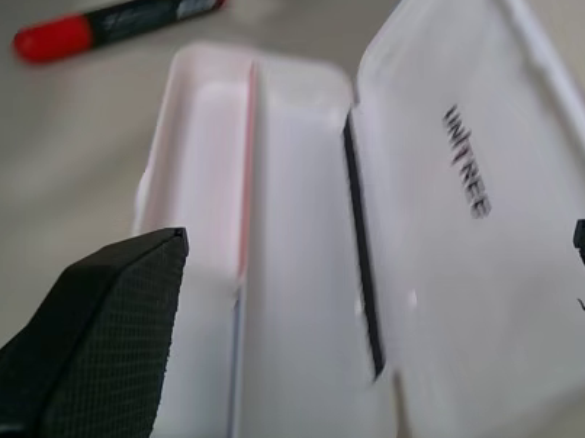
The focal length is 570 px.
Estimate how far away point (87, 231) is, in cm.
20.3
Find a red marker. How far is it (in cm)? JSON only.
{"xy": [54, 39], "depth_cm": 25.4}
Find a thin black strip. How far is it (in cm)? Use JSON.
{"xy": [366, 274], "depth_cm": 22.9}
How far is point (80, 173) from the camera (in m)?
0.221
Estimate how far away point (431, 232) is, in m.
0.201
